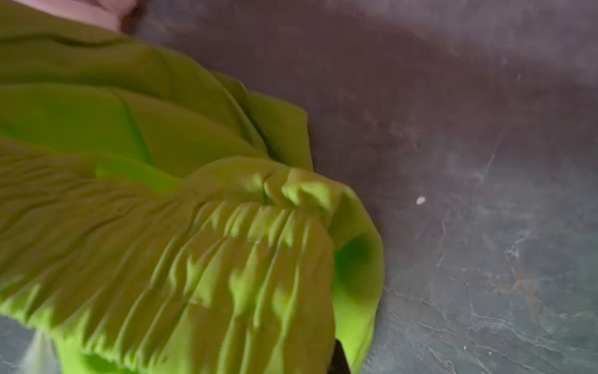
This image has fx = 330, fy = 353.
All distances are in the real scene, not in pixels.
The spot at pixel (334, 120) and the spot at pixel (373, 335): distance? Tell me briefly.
Roughly 7.0 inches in a straight line.
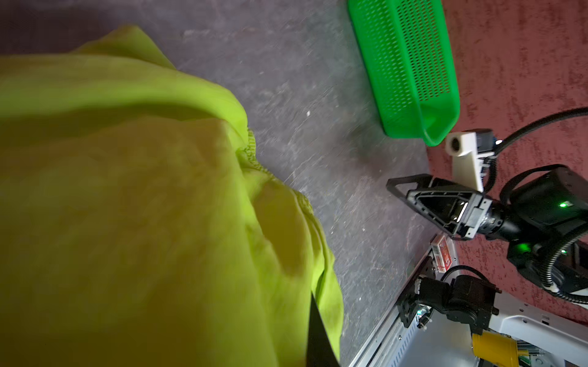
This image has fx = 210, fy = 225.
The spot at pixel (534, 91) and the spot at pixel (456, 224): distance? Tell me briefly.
Roughly 19.4 inches in a straight line.
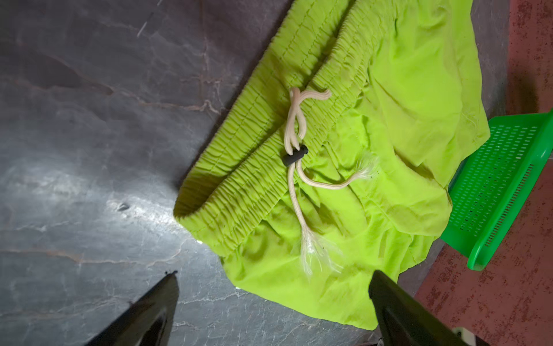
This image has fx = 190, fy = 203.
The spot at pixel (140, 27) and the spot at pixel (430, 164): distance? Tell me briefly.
Roughly 16.0 inches in a straight line.
